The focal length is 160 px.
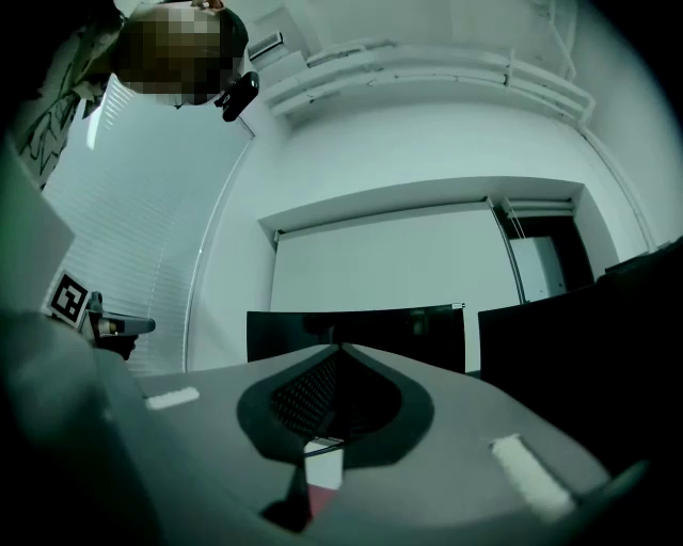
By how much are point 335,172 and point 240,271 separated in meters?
0.74

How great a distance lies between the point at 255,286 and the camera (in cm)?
84.8

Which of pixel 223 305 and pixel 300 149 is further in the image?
pixel 300 149

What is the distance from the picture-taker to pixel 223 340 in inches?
23.67

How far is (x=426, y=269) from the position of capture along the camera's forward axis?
668mm

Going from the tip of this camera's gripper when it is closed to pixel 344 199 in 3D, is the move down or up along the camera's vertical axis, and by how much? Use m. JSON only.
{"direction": "up", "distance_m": 0.398}

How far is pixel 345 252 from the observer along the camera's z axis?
2.682 ft

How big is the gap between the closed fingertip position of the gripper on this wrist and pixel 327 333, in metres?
0.30

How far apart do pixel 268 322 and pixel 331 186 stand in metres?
0.71

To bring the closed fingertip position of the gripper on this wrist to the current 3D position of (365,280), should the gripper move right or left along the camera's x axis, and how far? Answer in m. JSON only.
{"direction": "right", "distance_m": 0.118}

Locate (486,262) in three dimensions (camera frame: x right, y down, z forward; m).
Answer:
(0.651, -0.027, 0.585)

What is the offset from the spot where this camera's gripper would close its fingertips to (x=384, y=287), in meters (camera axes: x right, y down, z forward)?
(0.199, 0.030, 0.596)

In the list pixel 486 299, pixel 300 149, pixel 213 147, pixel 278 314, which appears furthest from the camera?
pixel 300 149

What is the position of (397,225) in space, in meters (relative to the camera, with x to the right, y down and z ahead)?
(0.282, -0.218, 0.774)

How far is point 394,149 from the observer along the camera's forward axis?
0.76 metres

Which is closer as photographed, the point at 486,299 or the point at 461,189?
the point at 486,299

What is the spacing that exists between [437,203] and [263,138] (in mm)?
1255

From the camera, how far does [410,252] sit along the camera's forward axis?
71.3 cm

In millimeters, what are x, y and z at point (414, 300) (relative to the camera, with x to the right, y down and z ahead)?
(311, 134, 646)

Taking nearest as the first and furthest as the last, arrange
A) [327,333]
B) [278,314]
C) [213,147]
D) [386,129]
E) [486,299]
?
[327,333]
[278,314]
[486,299]
[213,147]
[386,129]

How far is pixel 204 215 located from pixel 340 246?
0.69m

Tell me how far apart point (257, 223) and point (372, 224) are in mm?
682

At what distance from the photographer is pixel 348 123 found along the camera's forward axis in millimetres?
1015

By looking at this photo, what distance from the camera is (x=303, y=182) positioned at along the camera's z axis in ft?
2.90

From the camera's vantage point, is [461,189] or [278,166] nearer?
[461,189]

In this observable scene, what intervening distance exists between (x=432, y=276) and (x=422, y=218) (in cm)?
30.6

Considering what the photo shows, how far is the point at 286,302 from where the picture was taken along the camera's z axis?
0.84m
